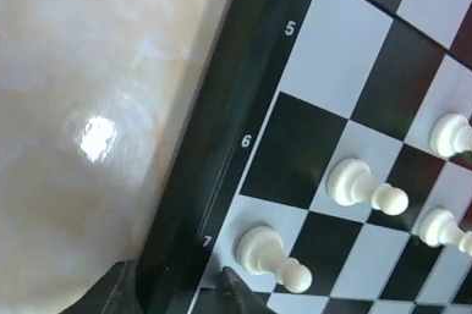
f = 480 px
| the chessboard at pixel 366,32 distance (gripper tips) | 9 cm. |
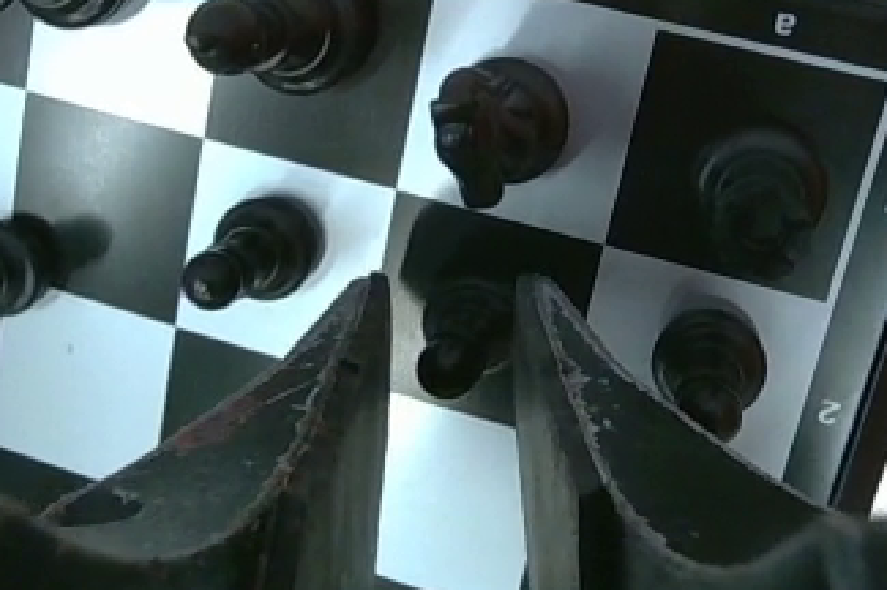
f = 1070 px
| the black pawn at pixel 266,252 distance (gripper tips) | 3 cm. |
